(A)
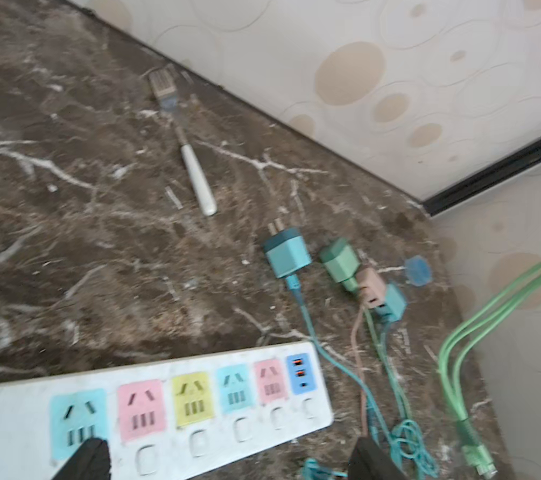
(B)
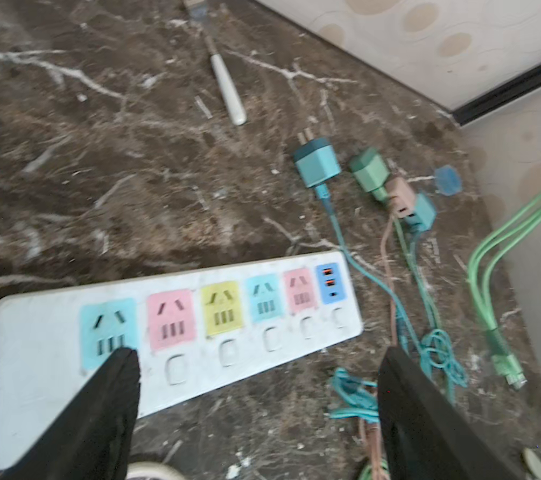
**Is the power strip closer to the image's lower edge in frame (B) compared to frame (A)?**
No

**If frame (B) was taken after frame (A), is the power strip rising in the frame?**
Yes

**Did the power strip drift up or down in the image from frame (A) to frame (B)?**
Up

